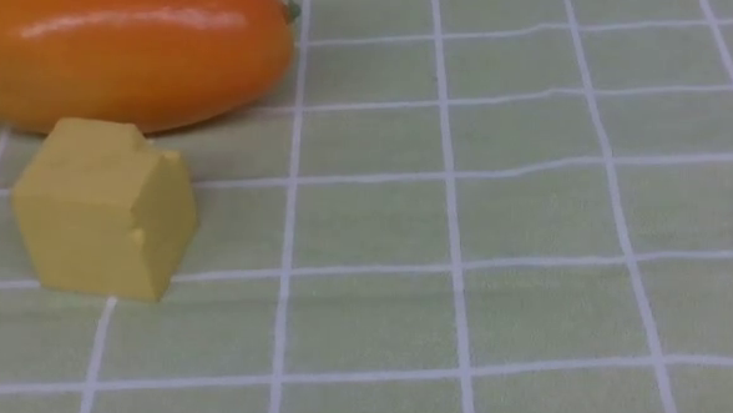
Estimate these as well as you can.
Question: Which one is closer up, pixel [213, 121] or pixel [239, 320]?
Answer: pixel [239, 320]

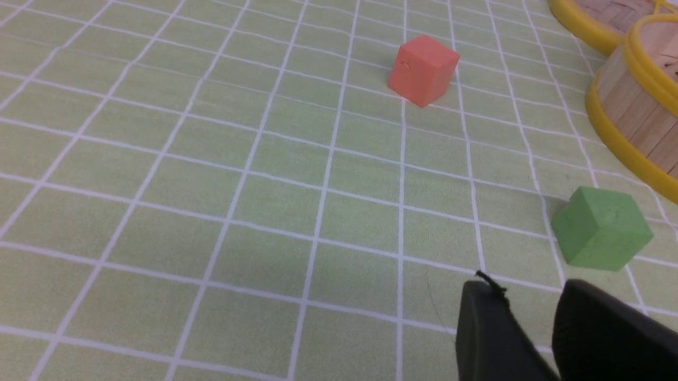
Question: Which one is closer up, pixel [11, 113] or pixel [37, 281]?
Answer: pixel [37, 281]

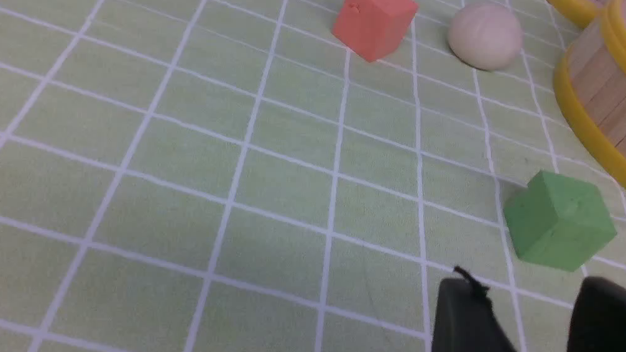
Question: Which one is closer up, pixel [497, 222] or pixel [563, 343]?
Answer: pixel [563, 343]

